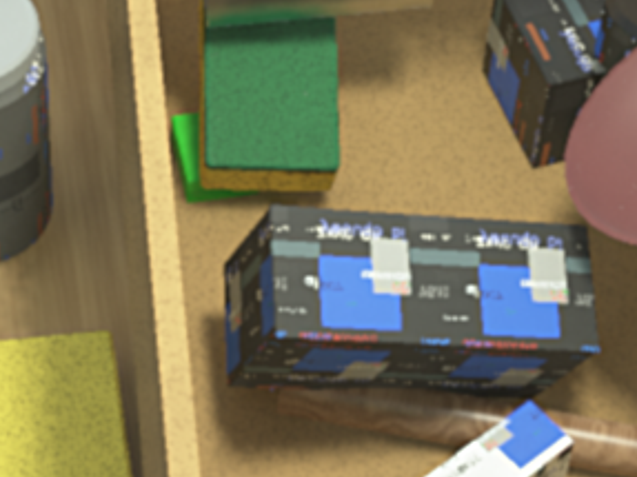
the spot at pixel 460,351 z distance from camera: 112 cm.
depth to the sponge located at 269,105: 124 cm.
depth at the spot at pixel 260,178: 124 cm.
depth reading for the spot at pixel 43,134: 119 cm.
line length the spot at pixel 245,87 to the spot at pixel 43,134: 11 cm.
depth reading for the spot at pixel 245,87: 124 cm.
camera depth of the spot at pixel 3,125: 115 cm.
the spot at pixel 376,384 camera depth: 117 cm.
